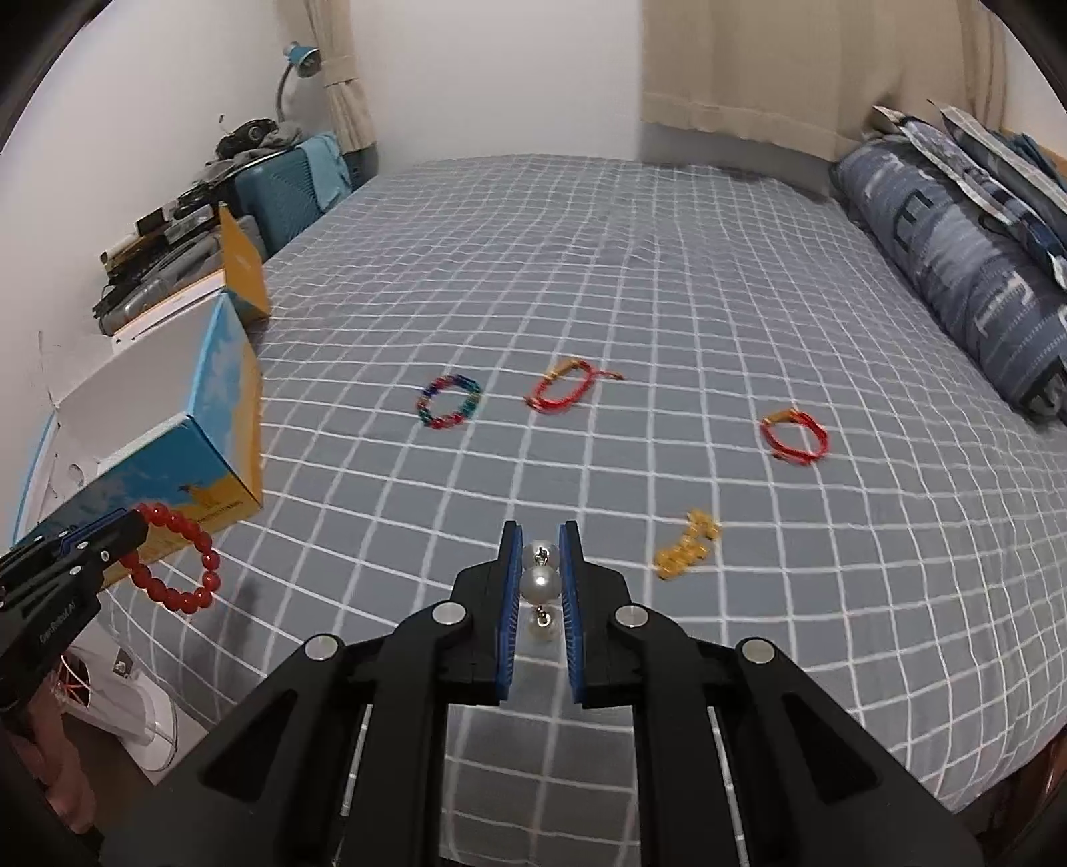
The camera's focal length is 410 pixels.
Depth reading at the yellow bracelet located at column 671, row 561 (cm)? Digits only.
25.9

